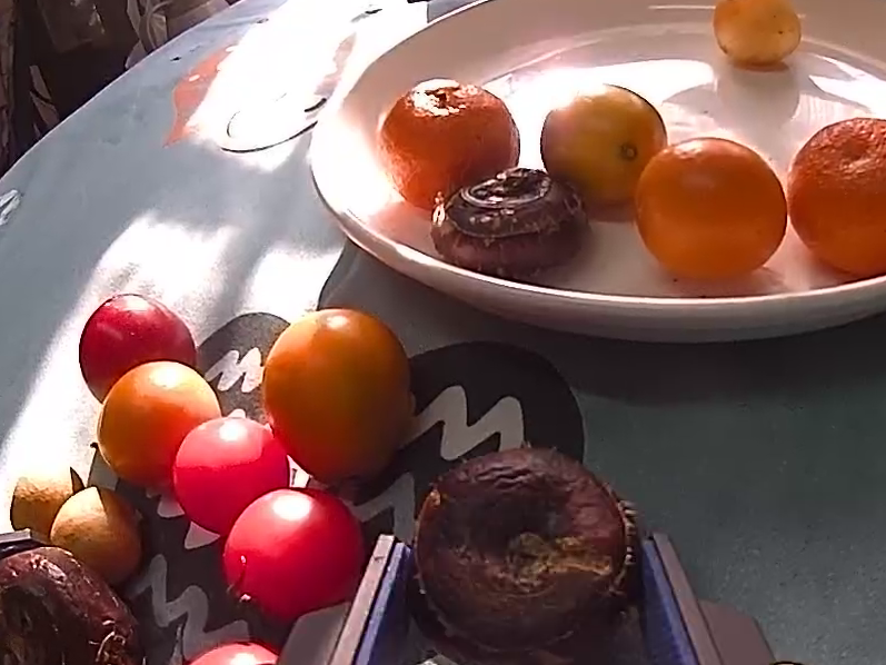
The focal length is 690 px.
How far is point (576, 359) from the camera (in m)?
0.178
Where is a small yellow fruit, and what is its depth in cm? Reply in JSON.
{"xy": [96, 526], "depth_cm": 15.1}
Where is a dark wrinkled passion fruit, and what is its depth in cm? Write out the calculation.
Pixel: (523, 541)
Opposite edges: (416, 565), (637, 565)
Size in pixels = 637 - 416 = 221 px
Physical size ~ 3.7 cm
Depth = focal length * physical size / size in pixels = 690 * 3.7 / 221 = 11.6 cm
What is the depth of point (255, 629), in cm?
14.5
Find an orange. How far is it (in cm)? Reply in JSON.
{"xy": [868, 189], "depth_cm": 15.0}
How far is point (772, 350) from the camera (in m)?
0.167
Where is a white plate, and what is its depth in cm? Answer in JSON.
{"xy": [634, 29], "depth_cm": 29.4}
